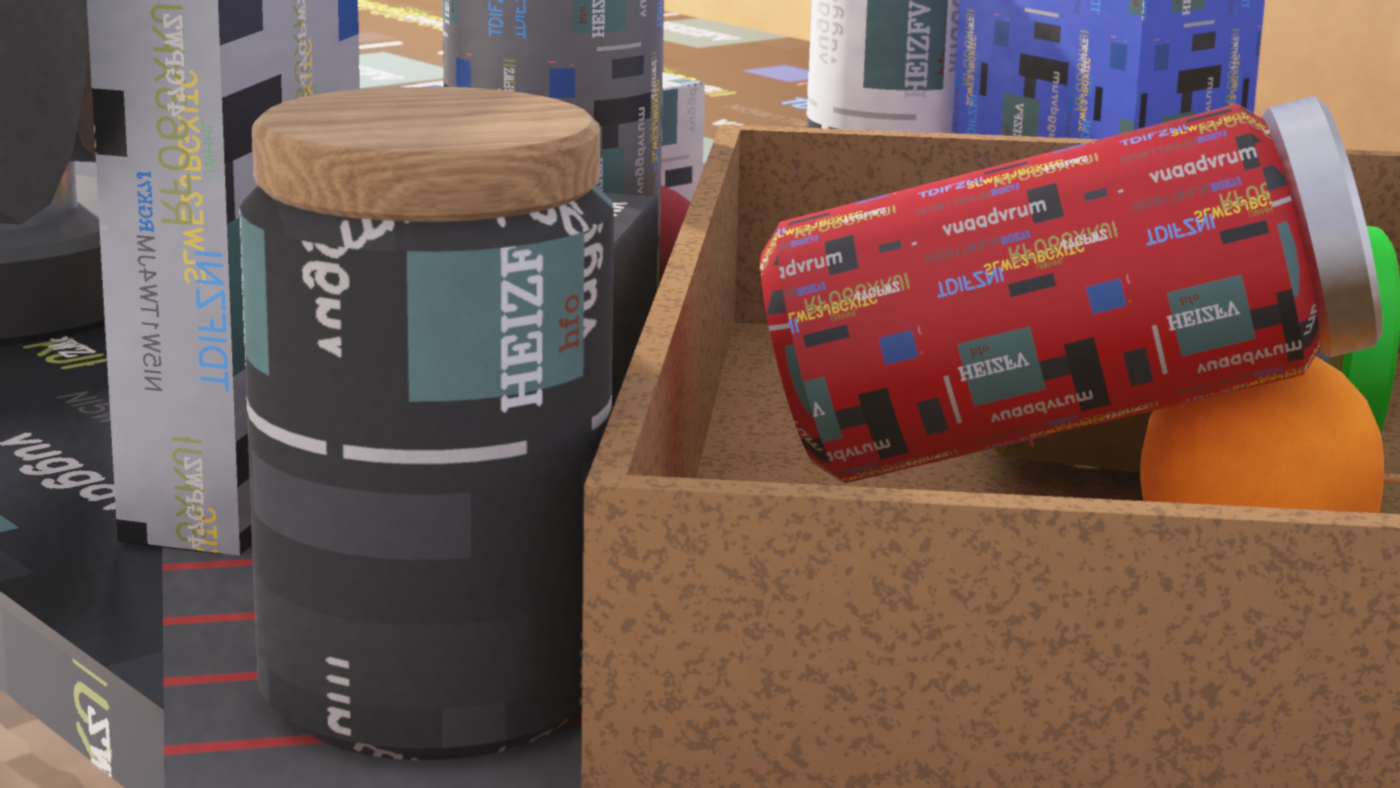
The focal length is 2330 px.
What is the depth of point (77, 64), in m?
0.64
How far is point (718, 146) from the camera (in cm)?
80.7
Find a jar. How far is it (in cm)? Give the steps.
Position in the image: (424, 412)
Opposite edges: (426, 87), (426, 759)
Size in the image = 759 - 87 = 672 px
True size ~ 15.4 cm
Depth = focal length * true size / size in the image = 2330 * 15.4 / 672 = 53.4 cm
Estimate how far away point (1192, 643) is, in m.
0.48
